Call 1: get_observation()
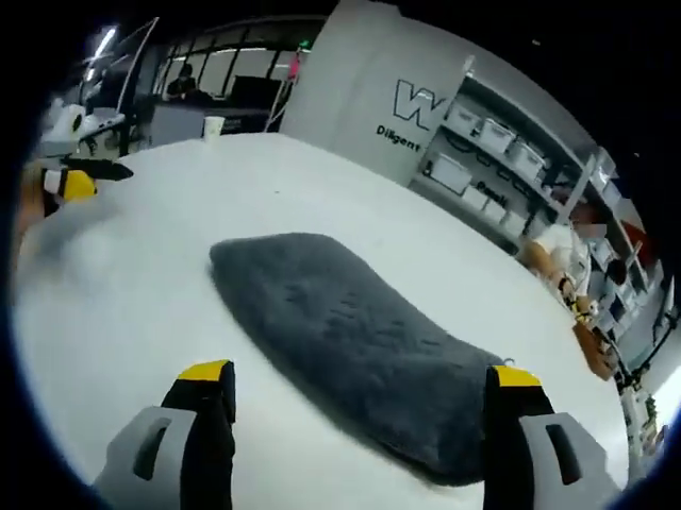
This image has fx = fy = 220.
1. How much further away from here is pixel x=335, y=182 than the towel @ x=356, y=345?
41.6 cm
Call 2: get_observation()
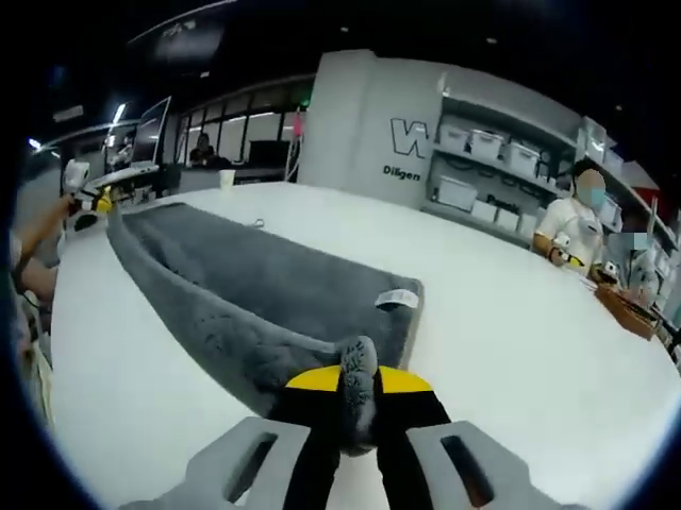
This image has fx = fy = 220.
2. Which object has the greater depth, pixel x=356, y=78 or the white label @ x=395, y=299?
Pixel x=356, y=78
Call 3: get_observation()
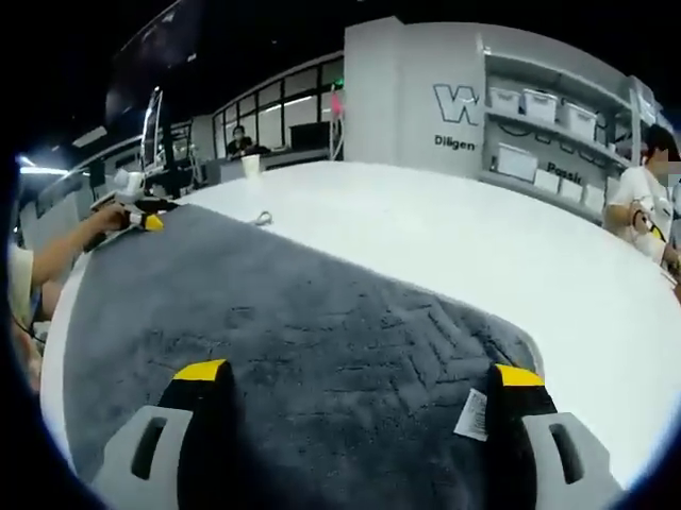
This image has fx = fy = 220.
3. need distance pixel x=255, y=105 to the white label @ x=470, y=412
576.6 cm
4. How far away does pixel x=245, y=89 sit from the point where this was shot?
368.6 cm
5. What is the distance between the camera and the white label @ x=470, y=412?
8.3 cm
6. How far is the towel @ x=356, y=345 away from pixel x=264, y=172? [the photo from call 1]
47.3 cm
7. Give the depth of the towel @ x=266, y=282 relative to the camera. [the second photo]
25.6 cm
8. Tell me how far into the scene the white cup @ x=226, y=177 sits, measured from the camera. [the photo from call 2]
81.0 cm
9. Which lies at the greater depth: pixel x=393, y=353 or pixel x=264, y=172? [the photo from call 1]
Pixel x=264, y=172
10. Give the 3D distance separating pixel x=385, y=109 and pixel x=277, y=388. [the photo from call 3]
277.4 cm
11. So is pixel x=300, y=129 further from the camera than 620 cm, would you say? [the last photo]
No
